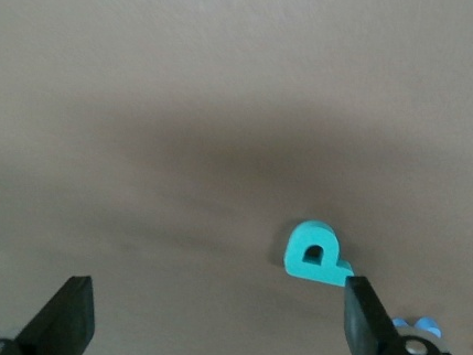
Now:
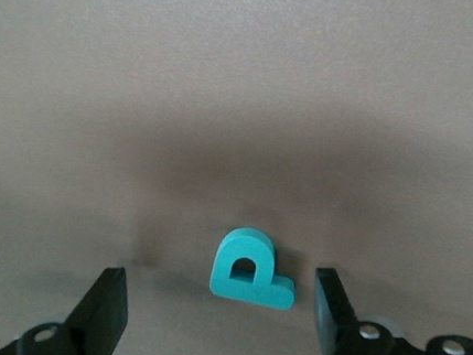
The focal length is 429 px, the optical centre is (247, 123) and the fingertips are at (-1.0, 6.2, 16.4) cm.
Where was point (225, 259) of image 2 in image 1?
[298, 246]
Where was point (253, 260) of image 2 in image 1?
[321, 247]
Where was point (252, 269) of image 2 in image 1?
[319, 254]
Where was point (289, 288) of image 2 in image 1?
[350, 269]
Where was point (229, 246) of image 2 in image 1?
[301, 235]
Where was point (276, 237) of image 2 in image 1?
[338, 228]
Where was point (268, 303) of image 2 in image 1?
[334, 282]
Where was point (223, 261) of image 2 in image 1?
[296, 248]
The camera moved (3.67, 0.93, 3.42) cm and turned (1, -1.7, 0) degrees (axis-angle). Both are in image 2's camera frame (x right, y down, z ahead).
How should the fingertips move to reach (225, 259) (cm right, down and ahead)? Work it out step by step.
Match in image 1: (298, 246)
Lens distortion: small
Without the rotation = (298, 246) rotated by (-1, 1.7, 0) degrees = (311, 255)
Disparity in x = 311 - 225 = 86 px
Pixels from centre = 311 - 247 = 64 px
Depth = (focal length × move right - pixels from centre × move ahead) / disparity = (429 × 3.67 - 64 × 3.42) / 86 = (1574.43 - 218.88) / 86 = 1355.55 / 86 = 15.8 cm
Right of the camera = (x - centre x) × depth / focal length = (225 - 247) × 15.8 / 429 = -0.8 cm
Down from the camera = (y - centre y) × depth / focal length = (259 - 123) × 15.8 / 429 = 5.0 cm
Offset = (right, down, depth) - fingertips = (-0.8, 5.0, 15.8) - (-1.0, 6.2, 16.4) = (0.2, -1.2, -0.6) cm
Between the fingers? maybe
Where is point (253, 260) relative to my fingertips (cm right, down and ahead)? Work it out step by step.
Match in image 1: (321, 247)
Lens distortion: small
Without the rotation = (321, 247) rotated by (-1, 1.7, 0) degrees = (335, 256)
Disparity in x = 335 - 253 = 82 px
Pixels from centre = 335 - 247 = 88 px
Depth = (focal length × move right - pixels from centre × move ahead) / disparity = (429 × 3.67 - 88 × 3.42) / 82 = (1574.43 - 300.96) / 82 = 1273.47 / 82 = 15.5 cm
Right of the camera = (x - centre x) × depth / focal length = (253 - 247) × 15.5 / 429 = 0.2 cm
Down from the camera = (y - centre y) × depth / focal length = (260 - 123) × 15.5 / 429 = 4.9 cm
Offset = (right, down, depth) - fingertips = (0.2, 4.9, 15.5) - (-1.0, 6.2, 16.4) = (1.2, -1.3, -0.9) cm
Between the fingers? maybe
